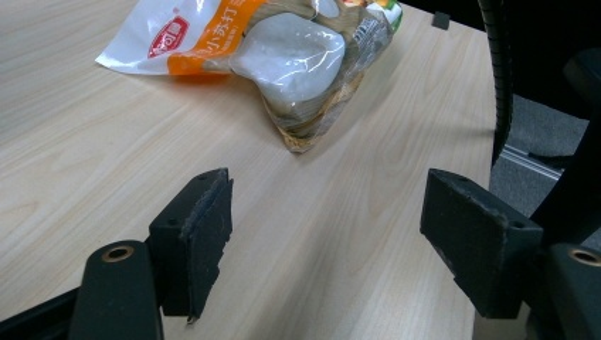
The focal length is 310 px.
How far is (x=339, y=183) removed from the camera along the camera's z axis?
0.209m

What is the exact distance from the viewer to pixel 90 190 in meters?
0.180

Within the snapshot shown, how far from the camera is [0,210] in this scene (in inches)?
6.48

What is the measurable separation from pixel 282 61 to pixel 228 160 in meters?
0.081

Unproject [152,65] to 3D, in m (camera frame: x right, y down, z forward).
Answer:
(-0.121, -0.085, 0.250)

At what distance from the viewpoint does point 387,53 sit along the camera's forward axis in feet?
1.084

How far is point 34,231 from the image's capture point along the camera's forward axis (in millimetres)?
160

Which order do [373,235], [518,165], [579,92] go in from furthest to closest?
1. [518,165]
2. [579,92]
3. [373,235]

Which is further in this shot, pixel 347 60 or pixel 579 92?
pixel 579 92

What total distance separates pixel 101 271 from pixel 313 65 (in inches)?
7.54

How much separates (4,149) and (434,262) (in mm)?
270

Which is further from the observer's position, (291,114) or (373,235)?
(291,114)

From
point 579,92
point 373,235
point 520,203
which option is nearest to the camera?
point 373,235

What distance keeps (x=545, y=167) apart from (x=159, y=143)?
1426mm

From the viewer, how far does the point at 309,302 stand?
15.8 centimetres

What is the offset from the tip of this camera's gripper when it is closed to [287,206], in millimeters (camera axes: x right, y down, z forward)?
(-18, 15, 79)

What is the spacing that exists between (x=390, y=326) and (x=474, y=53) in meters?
0.339

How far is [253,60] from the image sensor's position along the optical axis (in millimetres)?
220

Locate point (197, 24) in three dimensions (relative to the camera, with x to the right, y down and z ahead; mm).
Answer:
(-89, -126, 264)

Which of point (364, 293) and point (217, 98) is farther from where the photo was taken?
point (217, 98)

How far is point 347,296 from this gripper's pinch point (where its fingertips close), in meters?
0.079

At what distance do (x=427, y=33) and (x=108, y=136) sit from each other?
1.185ft

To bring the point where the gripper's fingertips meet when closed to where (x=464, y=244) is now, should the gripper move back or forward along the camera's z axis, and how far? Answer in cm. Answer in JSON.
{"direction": "back", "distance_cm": 2.8}

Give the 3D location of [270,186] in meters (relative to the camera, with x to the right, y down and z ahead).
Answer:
(-0.020, 0.010, 0.200)

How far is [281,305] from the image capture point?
155 mm

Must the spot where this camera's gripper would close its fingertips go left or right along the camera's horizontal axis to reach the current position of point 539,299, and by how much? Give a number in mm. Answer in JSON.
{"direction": "right", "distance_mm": 44}

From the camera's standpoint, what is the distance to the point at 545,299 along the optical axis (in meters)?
0.066
